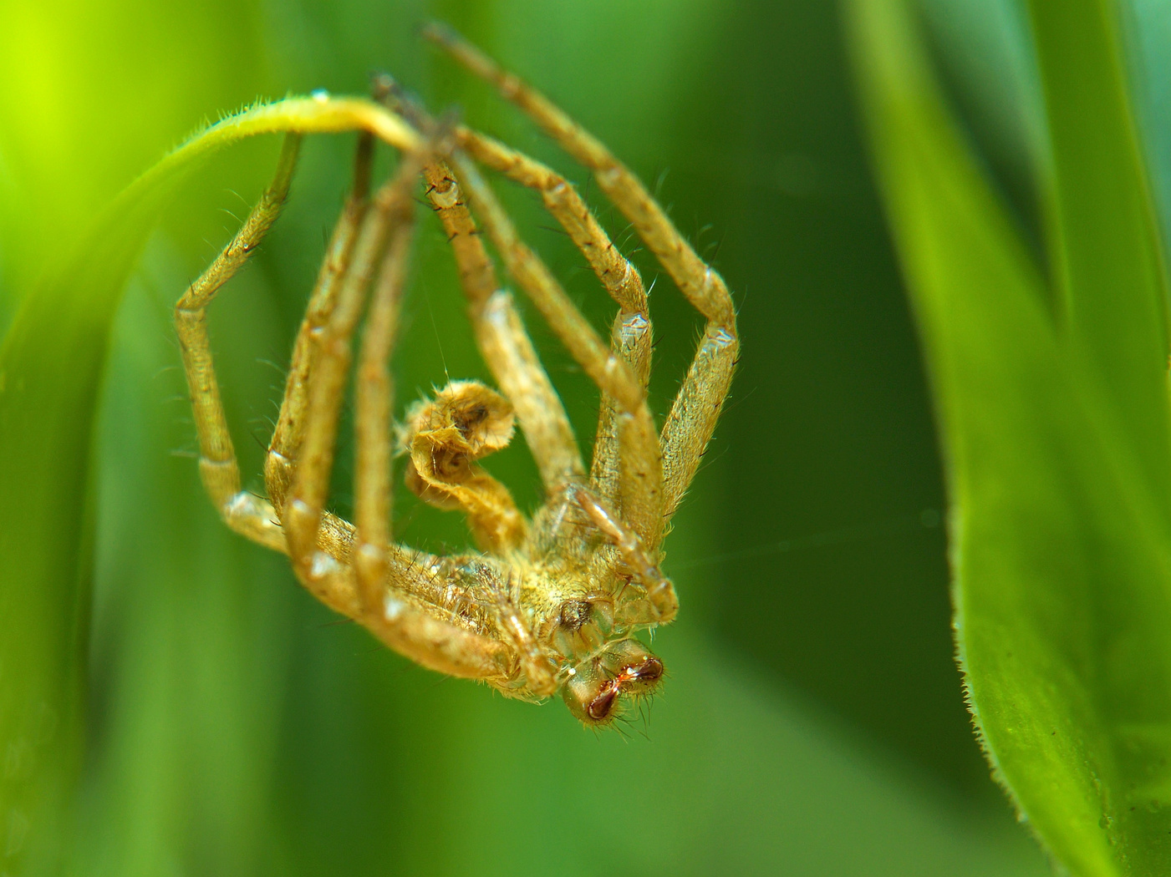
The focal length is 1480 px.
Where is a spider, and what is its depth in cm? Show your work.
Location: (581, 522)
Edge pixels: (430, 30), (543, 701)
Size in pixels = √((543 - 430)² + (701 - 30)²) = 680 px
Actual size ≈ 1.8 cm
Distance from the camera = focal length × actual size / size in pixels = 1480 × 1.8 / 680 = 3.9 cm
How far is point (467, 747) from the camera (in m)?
0.045
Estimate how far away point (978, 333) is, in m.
0.026
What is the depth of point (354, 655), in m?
0.045
